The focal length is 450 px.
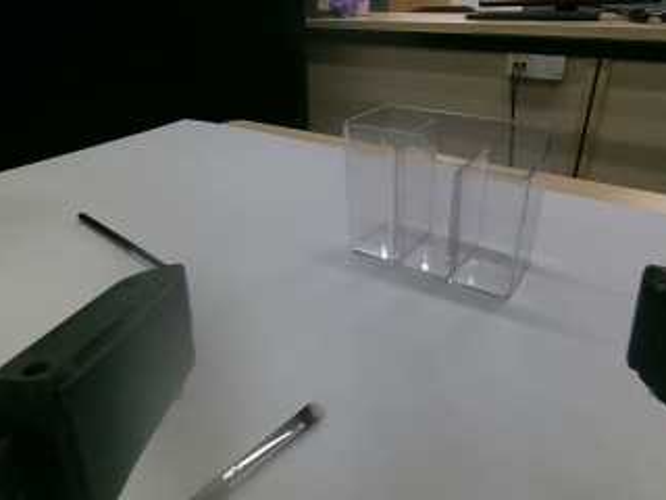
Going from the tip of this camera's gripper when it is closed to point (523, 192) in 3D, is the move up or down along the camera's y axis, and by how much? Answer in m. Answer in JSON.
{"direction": "up", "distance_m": 0.039}

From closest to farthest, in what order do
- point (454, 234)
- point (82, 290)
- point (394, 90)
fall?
point (454, 234)
point (82, 290)
point (394, 90)

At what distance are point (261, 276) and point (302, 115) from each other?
1.29 meters

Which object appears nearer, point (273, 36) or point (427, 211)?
point (427, 211)

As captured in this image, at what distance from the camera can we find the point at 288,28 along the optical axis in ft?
4.54

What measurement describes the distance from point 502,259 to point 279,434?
0.541 feet

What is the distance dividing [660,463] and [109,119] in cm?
115.0

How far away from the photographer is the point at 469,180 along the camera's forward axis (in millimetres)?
264

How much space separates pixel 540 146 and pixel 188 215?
11.97 inches

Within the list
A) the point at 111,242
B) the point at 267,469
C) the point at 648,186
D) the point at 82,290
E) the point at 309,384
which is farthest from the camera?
the point at 648,186

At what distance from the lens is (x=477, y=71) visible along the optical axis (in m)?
1.45

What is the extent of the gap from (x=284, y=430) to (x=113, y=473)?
0.16 metres

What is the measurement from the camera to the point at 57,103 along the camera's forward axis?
3.145 feet

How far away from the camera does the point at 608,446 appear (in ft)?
0.63

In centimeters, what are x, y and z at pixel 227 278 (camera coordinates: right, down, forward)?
(-7.4, 2.0, 33.0)

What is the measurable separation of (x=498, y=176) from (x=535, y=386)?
0.381 ft

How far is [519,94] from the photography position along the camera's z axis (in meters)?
1.42

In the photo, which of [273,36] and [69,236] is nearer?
[69,236]

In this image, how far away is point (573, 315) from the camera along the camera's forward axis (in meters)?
0.27

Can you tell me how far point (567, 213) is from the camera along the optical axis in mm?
386

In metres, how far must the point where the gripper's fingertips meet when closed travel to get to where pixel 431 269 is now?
0.21

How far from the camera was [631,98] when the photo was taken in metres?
1.26

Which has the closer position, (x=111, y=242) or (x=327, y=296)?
(x=327, y=296)

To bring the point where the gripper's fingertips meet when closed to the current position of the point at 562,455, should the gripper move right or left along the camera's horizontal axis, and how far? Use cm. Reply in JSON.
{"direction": "right", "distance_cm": 8.3}

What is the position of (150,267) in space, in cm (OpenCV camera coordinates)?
(-13.6, 1.3, 35.1)

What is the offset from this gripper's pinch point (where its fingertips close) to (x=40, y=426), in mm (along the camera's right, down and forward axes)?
(-53, 15, -55)

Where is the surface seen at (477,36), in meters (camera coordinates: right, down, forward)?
(0.348, -0.514, 1.058)
